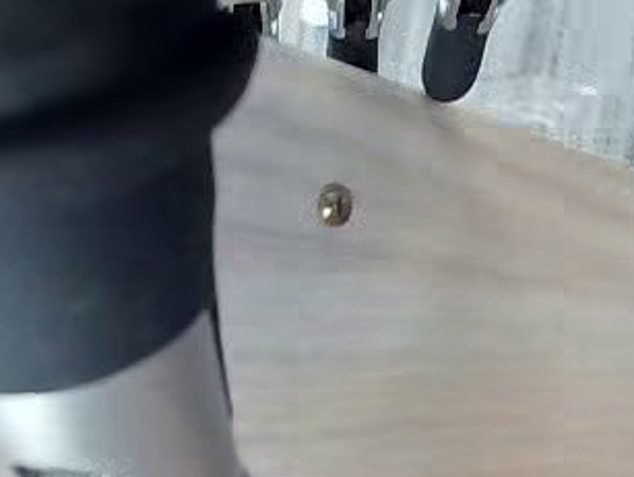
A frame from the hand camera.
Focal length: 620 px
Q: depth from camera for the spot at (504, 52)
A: Roughly 852 millimeters.
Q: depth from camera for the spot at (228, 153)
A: Roughly 149 millimeters.
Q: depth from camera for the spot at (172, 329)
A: Roughly 61 millimeters.
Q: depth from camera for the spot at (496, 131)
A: Roughly 196 millimeters.
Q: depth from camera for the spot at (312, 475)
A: Roughly 158 millimeters.
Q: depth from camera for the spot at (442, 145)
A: Roughly 182 millimeters.
